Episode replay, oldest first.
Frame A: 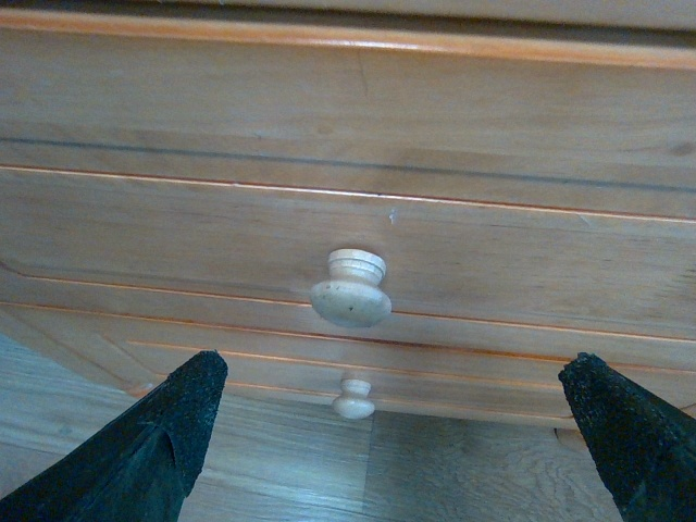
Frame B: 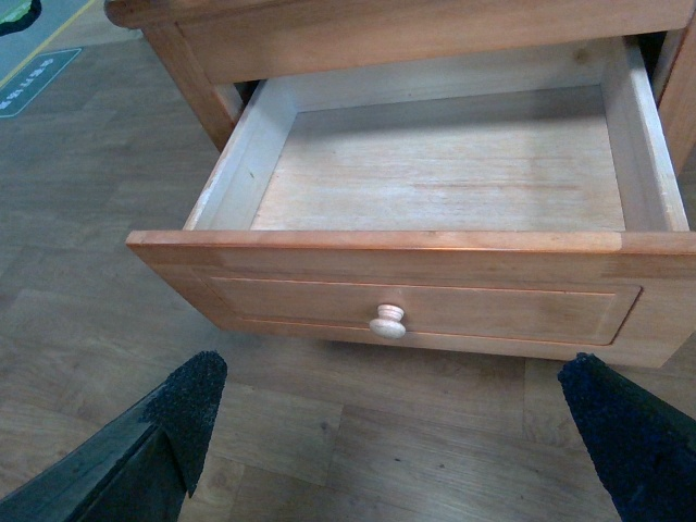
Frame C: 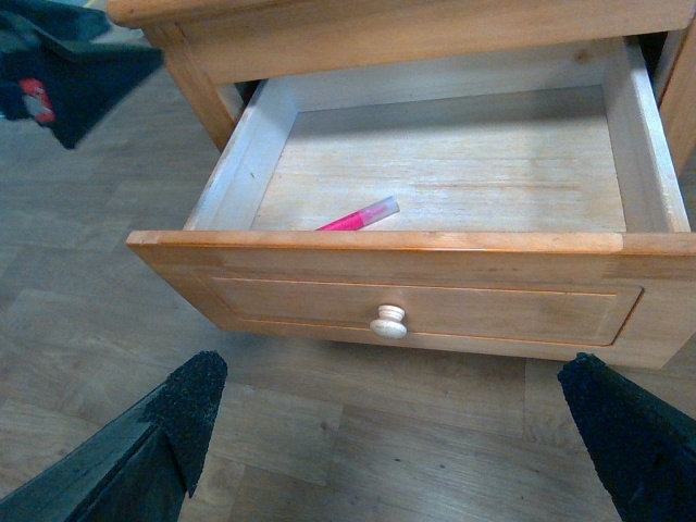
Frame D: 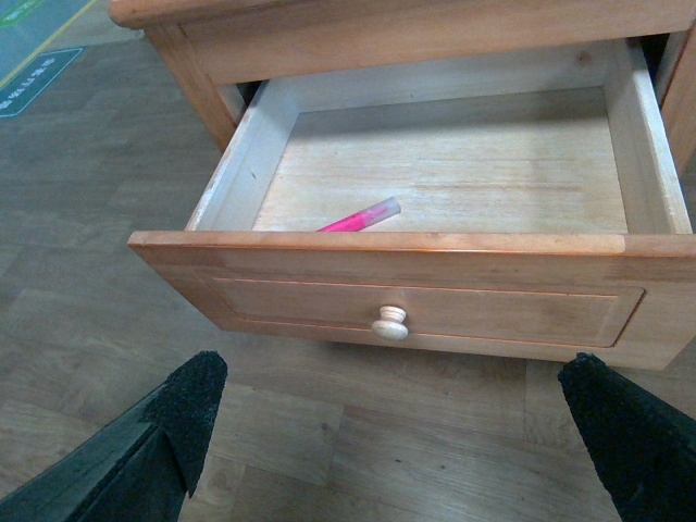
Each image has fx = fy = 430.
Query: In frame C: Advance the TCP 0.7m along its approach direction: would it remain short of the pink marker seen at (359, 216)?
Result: no
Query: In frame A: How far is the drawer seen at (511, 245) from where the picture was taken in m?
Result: 0.119
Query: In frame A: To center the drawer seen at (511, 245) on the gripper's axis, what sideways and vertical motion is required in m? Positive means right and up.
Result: +0.037, +0.015
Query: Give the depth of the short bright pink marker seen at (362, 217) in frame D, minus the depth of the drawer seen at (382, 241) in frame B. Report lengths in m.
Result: 0.145
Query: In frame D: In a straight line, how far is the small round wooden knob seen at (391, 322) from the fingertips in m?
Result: 0.199
